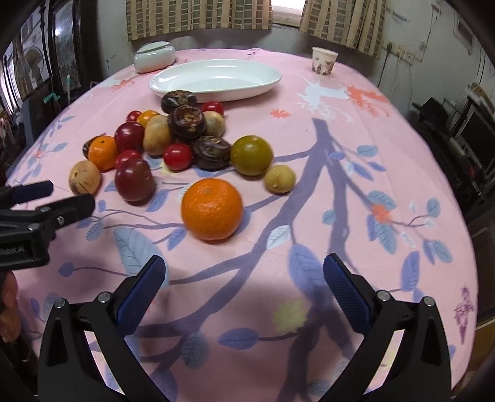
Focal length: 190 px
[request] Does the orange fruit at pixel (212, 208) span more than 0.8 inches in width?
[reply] yes
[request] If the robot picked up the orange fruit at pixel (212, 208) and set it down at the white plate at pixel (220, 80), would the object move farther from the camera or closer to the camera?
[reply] farther
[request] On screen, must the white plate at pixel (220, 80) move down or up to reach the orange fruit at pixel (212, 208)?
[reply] down
